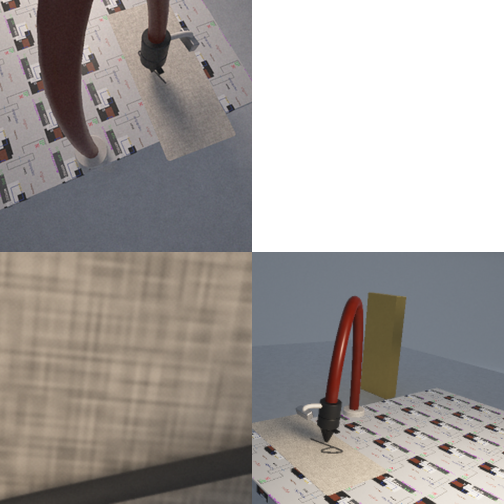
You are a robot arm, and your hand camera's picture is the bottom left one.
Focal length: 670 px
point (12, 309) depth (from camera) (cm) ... 11.1
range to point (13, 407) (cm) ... 11.7
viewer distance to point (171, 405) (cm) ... 12.0
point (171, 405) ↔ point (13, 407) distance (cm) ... 2.8
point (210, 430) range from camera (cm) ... 12.2
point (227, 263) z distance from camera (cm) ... 11.2
